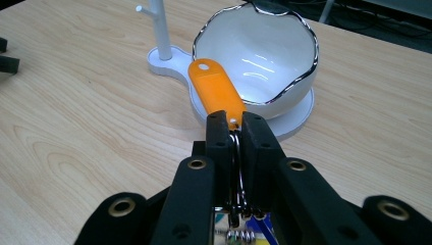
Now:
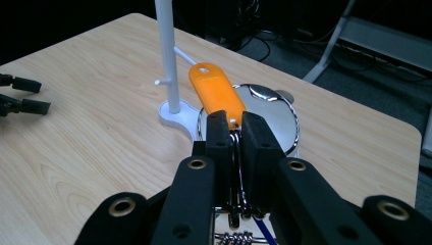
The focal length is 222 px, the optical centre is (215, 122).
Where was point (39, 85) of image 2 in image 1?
[4, 41]
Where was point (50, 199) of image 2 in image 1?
[26, 161]
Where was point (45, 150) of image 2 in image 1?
[17, 110]
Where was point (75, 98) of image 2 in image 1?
[50, 55]
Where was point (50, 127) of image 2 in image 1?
[22, 85]
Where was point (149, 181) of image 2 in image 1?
[141, 132]
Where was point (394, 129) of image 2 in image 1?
[419, 61]
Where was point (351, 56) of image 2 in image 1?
[350, 15]
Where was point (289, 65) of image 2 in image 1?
hidden
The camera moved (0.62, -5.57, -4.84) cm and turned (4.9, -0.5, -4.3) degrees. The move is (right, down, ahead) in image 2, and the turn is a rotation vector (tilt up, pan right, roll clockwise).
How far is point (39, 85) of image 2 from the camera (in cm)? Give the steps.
In image 1: (4, 41)
Lens distortion: small
With the camera's turn undone = (4, 41) rotated by (-4.9, 0.5, 4.3) degrees = (19, 48)
Parallax in y = 48 − 85 = -37 px
Pixels from centre = 48 − 122 = -74 px
Depth = (focal length × move down − pixels from centre × move ahead) / parallax = (222 × (-5.57) − (-74) × (-4.84)) / (-37) = (-1236.54 − 358.16) / (-37) = -1594.7 / (-37) = 43.1 cm
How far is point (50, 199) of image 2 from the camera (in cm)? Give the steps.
In image 1: (26, 161)
Lens distortion: small
With the camera's turn undone = (26, 161) rotated by (-4.9, 0.5, 4.3) degrees = (23, 166)
Parallax in y = 166 − 199 = -33 px
Pixels from centre = 166 − 122 = 44 px
Depth = (focal length × move down − pixels from centre × move ahead) / parallax = (222 × (-5.57) − 44 × (-4.84)) / (-33) = (-1236.54 − (-212.96)) / (-33) = -1023.58 / (-33) = 31.0 cm
